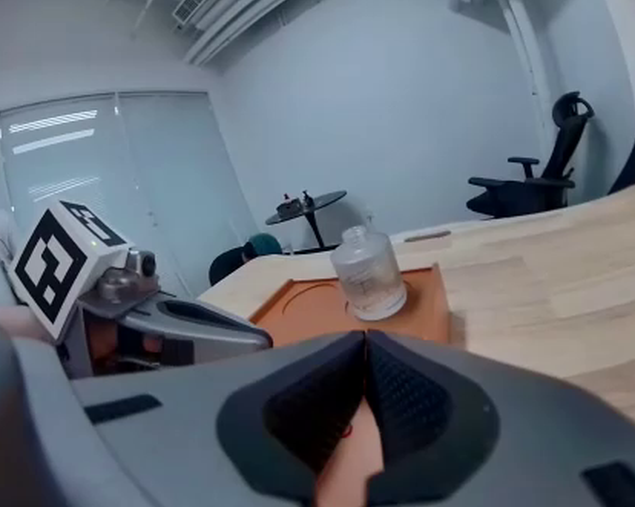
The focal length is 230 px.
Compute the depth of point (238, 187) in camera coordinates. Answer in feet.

8.8 feet.

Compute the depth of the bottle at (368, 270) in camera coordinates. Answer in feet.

0.7 feet.

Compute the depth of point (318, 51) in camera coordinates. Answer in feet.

5.6 feet.

